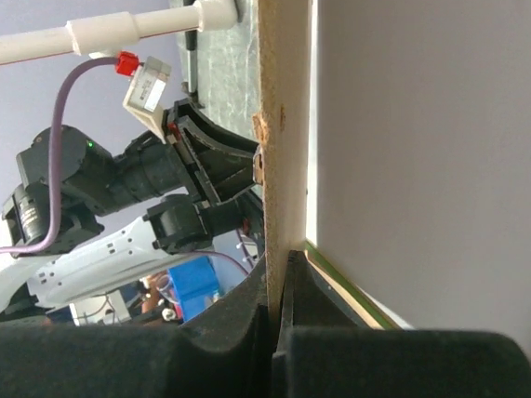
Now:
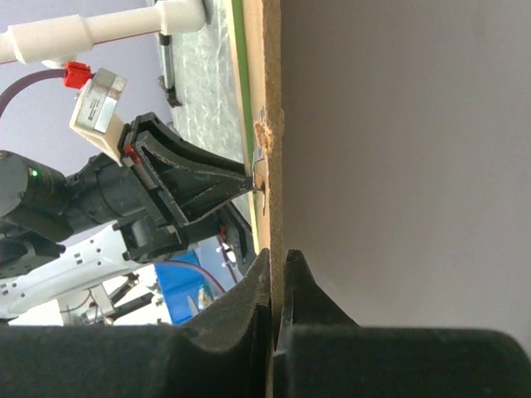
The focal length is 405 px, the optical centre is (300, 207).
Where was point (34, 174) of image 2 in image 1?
[90, 145]
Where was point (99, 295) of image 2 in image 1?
[117, 301]
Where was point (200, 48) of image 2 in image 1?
[229, 47]
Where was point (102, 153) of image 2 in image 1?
[148, 131]
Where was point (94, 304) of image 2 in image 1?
[111, 311]
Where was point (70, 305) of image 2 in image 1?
[87, 311]
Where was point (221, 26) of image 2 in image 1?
[253, 22]
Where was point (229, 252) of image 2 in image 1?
[249, 246]
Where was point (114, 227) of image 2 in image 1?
[144, 218]
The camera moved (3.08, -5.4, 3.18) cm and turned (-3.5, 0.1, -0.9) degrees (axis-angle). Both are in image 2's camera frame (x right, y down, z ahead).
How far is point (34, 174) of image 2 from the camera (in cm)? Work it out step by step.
In image 1: (90, 145)
Lens distortion: small
Corrected for the turn = (90, 145) rotated by (3.5, -0.1, 0.9) degrees = (88, 116)
Disparity in y = 116 - 174 = -58 px
Pixels from centre = 116 - 207 = -91 px
Depth = (focal length * move down - pixels from centre * move ahead) / disparity = (405 * (-5.4) - (-91) * 3.18) / (-58) = (-2187 - (-289.38)) / (-58) = -1897.62 / (-58) = 32.7 cm
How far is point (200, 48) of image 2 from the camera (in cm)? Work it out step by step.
In image 1: (229, 47)
Lens distortion: small
Corrected for the turn = (229, 47) rotated by (3.5, -0.1, 0.9) degrees = (229, 16)
Disparity in y = 16 - 48 = -32 px
Pixels from centre = 16 - 207 = -191 px
Depth = (focal length * move down - pixels from centre * move ahead) / disparity = (405 * (-5.4) - (-191) * 3.18) / (-32) = (-2187 - (-607.38)) / (-32) = -1579.62 / (-32) = 49.4 cm
